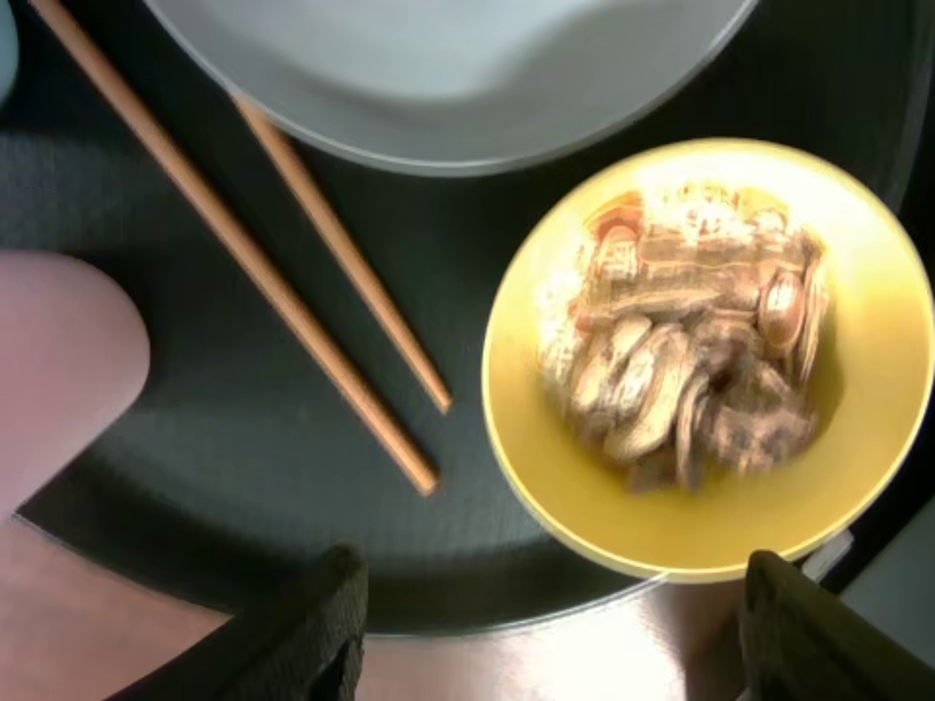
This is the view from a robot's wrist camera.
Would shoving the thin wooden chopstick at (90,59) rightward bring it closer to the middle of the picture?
Yes
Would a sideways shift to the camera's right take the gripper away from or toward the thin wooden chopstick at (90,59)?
Away from
